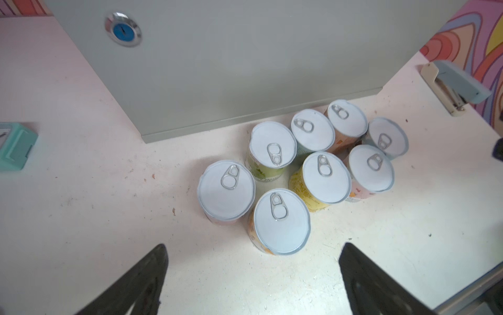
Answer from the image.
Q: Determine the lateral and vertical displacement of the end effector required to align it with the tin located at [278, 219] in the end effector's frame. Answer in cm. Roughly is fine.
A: right: 3 cm / down: 8 cm
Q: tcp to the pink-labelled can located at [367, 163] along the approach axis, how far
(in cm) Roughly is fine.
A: 18 cm
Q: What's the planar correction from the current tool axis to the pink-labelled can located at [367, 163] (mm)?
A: right: 184 mm / down: 48 mm
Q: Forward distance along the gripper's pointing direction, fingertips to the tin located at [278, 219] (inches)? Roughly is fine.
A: 4 in
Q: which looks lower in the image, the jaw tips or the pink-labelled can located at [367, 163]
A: the jaw tips
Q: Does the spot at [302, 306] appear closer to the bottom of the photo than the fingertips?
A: yes
